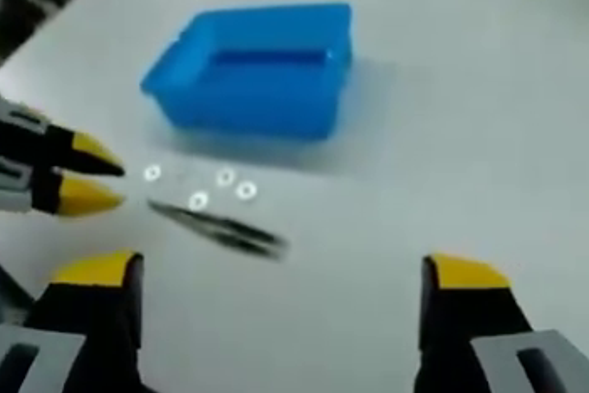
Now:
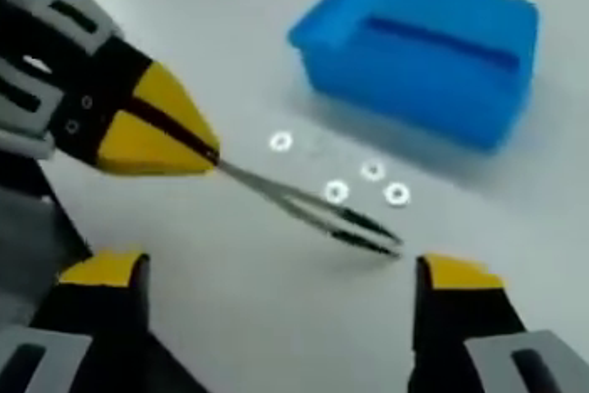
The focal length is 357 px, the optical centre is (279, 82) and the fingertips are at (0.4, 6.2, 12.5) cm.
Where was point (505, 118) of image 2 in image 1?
[332, 106]
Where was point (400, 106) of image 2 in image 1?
[238, 121]
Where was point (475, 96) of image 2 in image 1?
[297, 96]
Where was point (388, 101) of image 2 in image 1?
[228, 119]
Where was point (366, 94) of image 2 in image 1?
[211, 118]
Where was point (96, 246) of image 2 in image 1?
[34, 291]
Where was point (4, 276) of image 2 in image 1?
out of view
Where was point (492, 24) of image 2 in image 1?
[309, 31]
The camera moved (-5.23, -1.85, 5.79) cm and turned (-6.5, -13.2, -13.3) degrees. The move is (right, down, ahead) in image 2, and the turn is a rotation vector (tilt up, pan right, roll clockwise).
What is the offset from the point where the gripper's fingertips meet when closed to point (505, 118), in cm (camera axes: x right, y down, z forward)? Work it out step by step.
Same point in image 1: (332, 106)
Lens distortion: too large to triangulate
Estimated depth ~ 17.7 cm
Right of the camera ~ 13.2 cm
Down from the camera ~ 2.1 cm
From the fingertips = (right, down, depth) - fingertips = (13.2, 2.1, 17.7) - (0.4, 6.2, 12.5) = (12.8, -4.1, 5.2) cm
Is that point where the fingertips would close? no
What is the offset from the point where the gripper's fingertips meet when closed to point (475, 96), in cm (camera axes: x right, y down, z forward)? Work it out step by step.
Same point in image 1: (297, 96)
Lens distortion: too large to triangulate
Estimated depth ~ 18.3 cm
Right of the camera ~ 11.3 cm
Down from the camera ~ 0.8 cm
From the fingertips = (right, down, depth) - fingertips = (11.3, 0.8, 18.3) - (0.4, 6.2, 12.5) = (10.9, -5.4, 5.8) cm
Is that point where the fingertips would close? no
